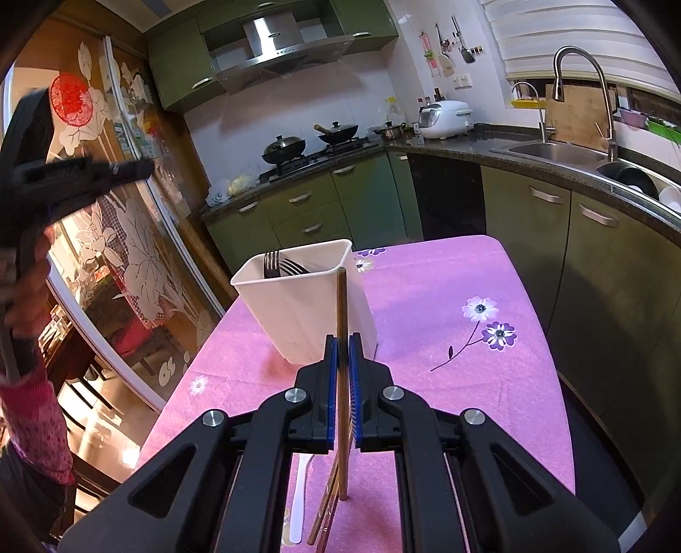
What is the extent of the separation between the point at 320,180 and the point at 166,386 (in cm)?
139.6

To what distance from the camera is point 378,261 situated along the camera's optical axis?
53.4 centimetres

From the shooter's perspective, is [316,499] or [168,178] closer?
[316,499]

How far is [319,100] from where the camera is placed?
1748 millimetres

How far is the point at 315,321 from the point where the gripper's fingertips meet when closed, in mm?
166

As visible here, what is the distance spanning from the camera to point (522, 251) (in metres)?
0.765

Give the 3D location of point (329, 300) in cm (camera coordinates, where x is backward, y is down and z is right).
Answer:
(-26.4, 2.0, -0.9)

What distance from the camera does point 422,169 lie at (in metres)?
1.241

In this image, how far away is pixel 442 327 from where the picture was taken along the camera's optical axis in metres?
0.343

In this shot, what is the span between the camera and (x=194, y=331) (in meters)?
1.048

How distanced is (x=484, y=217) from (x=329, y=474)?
1.025 meters

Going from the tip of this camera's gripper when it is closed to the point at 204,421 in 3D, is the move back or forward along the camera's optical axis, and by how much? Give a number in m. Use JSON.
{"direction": "back", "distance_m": 0.065}

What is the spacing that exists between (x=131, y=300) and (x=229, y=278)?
42.16 inches

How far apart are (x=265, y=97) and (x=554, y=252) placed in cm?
211.5

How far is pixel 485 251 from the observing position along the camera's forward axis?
446 mm

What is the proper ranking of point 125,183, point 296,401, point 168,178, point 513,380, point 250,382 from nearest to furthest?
point 296,401 → point 125,183 → point 513,380 → point 250,382 → point 168,178

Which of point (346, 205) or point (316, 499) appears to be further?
point (346, 205)

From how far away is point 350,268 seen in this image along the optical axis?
26.2cm

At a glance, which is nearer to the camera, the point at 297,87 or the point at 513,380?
the point at 513,380

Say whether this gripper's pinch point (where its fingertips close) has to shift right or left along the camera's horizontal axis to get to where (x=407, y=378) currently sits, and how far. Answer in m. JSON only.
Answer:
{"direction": "right", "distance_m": 0.084}

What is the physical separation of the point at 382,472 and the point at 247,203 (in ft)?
5.256

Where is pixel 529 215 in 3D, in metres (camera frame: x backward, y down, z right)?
(-0.661, -0.211, 0.613)

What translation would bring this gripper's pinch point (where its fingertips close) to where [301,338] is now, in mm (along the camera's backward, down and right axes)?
(-193, 35, -47)

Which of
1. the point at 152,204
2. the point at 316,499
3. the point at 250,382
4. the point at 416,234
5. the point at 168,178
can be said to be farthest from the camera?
the point at 416,234

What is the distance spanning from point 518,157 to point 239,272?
88.5cm

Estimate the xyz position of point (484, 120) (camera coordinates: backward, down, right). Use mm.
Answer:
(-1189, -974, 888)

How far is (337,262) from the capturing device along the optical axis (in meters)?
0.298
